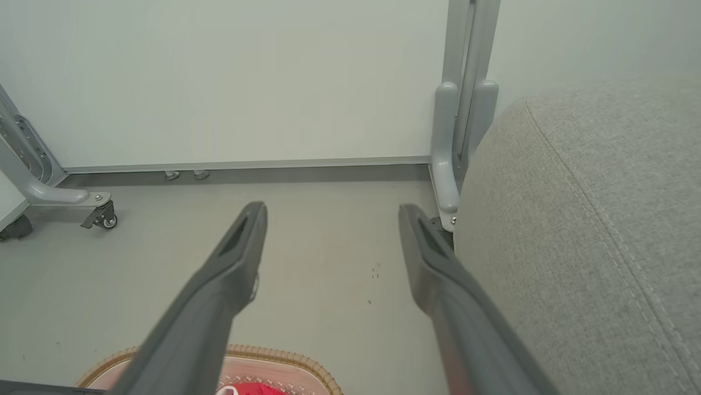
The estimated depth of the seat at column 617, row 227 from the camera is 21.2 centimeters.
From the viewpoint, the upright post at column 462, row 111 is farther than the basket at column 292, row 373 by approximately 29.0 centimeters.
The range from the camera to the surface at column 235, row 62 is 59.8 centimeters.
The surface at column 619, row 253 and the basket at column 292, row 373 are 30.1 centimeters apart.
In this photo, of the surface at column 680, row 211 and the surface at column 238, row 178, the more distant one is the surface at column 238, row 178.
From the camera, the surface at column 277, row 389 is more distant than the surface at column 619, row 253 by 16.0 centimeters.
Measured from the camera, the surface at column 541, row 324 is 22.7 centimeters away.
